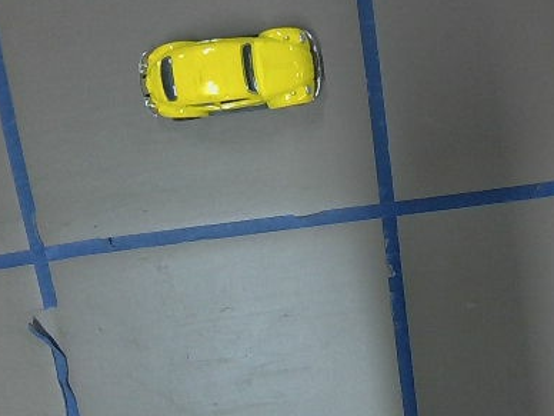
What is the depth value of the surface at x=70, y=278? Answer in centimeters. 47.8
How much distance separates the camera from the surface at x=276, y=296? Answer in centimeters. 46.3
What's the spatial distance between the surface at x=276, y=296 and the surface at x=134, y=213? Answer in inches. 4.4
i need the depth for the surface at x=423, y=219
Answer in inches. 17.5
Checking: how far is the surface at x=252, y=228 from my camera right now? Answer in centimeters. 45.9
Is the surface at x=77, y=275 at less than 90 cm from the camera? yep
